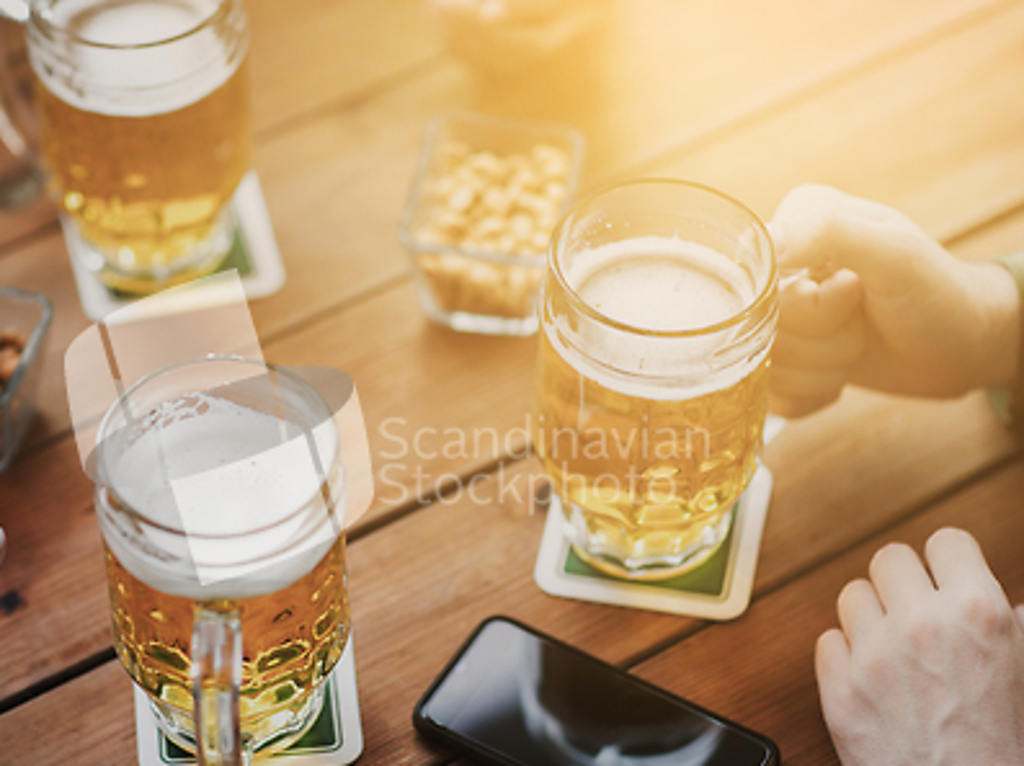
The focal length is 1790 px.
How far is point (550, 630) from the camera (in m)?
0.74
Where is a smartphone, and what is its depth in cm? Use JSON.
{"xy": [597, 736], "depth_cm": 69.6}
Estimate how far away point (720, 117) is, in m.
0.91
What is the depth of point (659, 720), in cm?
69.9
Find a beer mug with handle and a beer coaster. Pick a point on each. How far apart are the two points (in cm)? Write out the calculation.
Beer mug with handle: pixel (225, 555), depth ~ 60.9 cm
Beer coaster: pixel (684, 589), depth ~ 74.7 cm
Offset in the image plane ~ 18.1 cm
Depth offset = 74.7 - 60.9 = 13.8 cm
Distance = sqrt(offset in the image plane**2 + depth offset**2) = sqrt(18.1**2 + 13.8**2) = 22.8 cm
